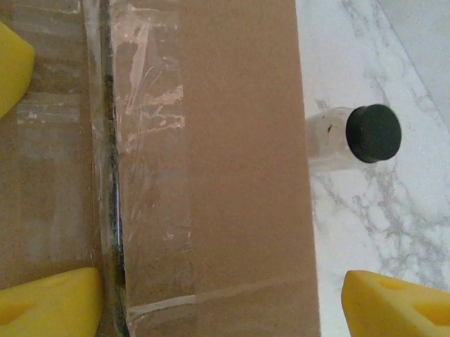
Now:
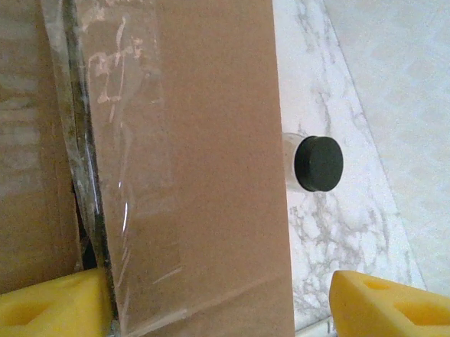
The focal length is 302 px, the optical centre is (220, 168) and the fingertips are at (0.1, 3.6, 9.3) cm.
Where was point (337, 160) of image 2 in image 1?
[394, 126]
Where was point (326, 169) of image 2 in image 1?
[381, 134]
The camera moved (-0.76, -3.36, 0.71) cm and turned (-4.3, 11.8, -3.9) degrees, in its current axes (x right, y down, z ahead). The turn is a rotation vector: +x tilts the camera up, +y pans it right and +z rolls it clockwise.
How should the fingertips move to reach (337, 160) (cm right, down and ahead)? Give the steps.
In image 1: (394, 126)
Lens distortion: small
Corrected for the turn = (394, 126) rotated by (4.3, -11.8, 3.9) degrees = (323, 116)
Parallax in y = 116 - 160 = -44 px
Pixels from centre = 116 - 168 = -52 px
Depth = (focal length * move down - pixels from centre * move ahead) / parallax = (302 * (-3.36) - (-52) * 0.71) / (-44) = (-1014.72 - (-36.92)) / (-44) = -977.8 / (-44) = 22.2 cm
Right of the camera = (x - centre x) * depth / focal length = (337 - 220) * 22.2 / 302 = 8.6 cm
Down from the camera = (y - centre y) * depth / focal length = (160 - 168) * 22.2 / 302 = -0.6 cm
From the fingertips = (right, down, depth) - fingertips = (8.6, -0.6, 22.2) - (0.1, 3.6, 9.3) = (8.5, -4.2, 12.9) cm
Between the fingers? no
